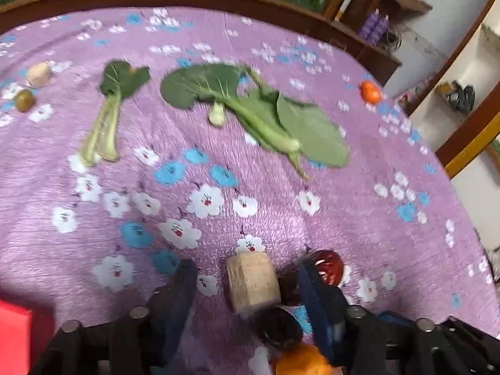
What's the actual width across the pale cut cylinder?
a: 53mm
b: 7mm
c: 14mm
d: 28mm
d: 28mm
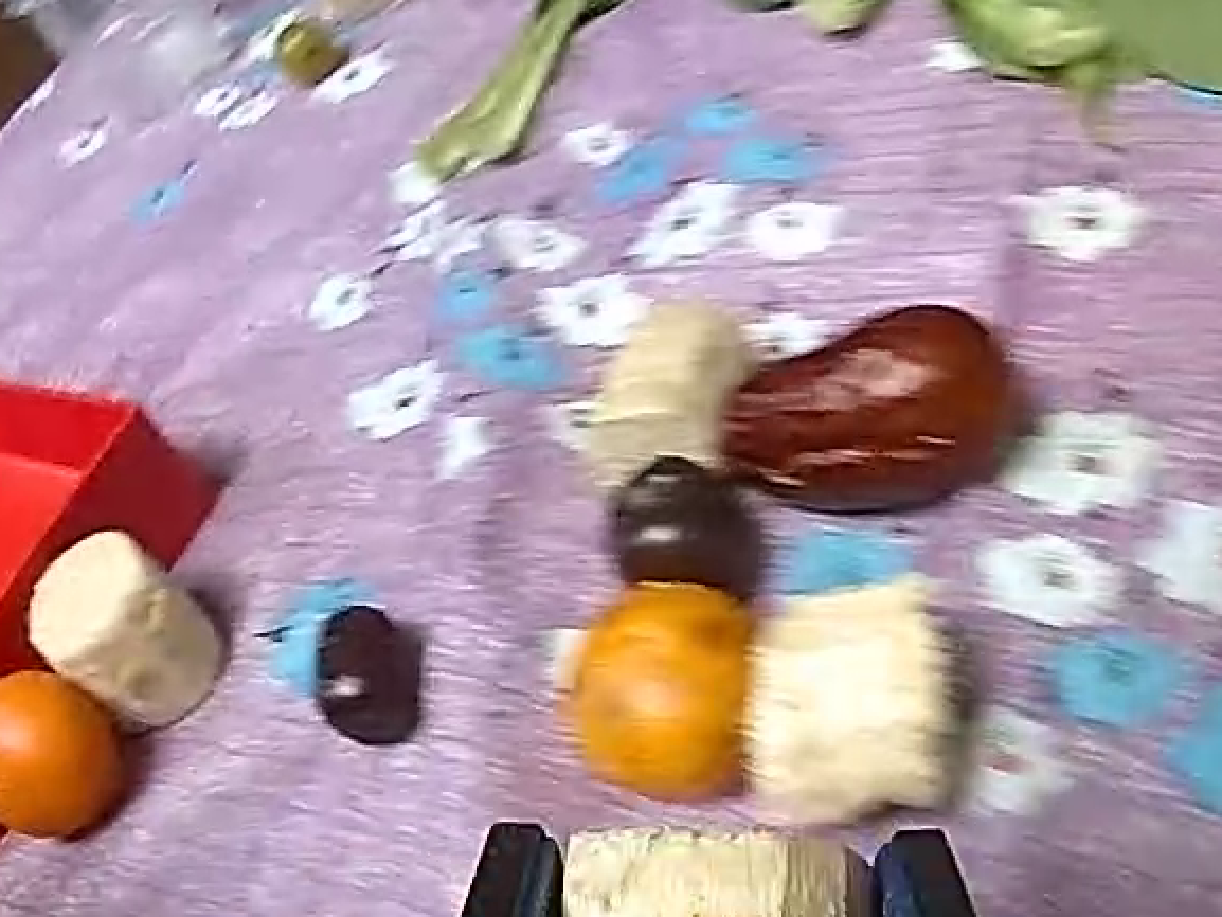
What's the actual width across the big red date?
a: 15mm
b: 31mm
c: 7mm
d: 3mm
b: 31mm
